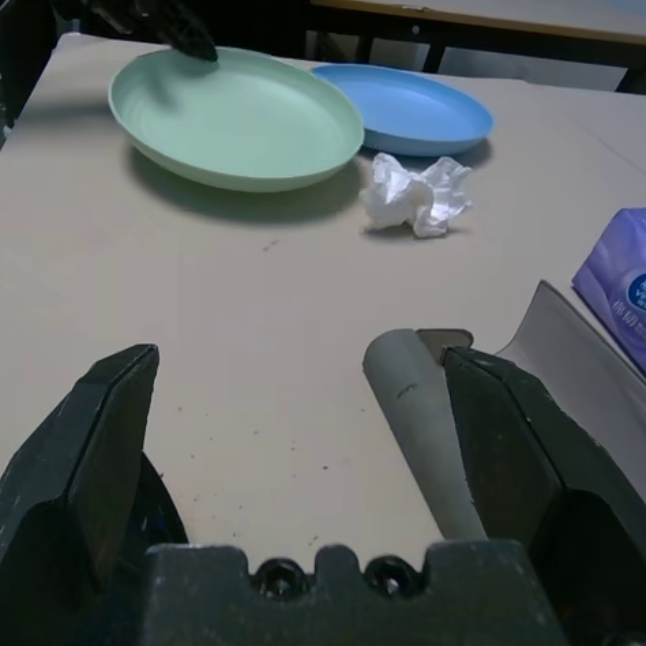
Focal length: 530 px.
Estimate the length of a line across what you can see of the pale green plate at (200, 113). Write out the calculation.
Physical span ≈ 18.4 cm
Endpoints: (109, 98), (362, 140)
Apparent span = √((362 - 109)² + (140 - 98)²) = 256 px
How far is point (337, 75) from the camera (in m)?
0.55
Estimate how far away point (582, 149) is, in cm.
53.5
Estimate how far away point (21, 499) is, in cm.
7.4
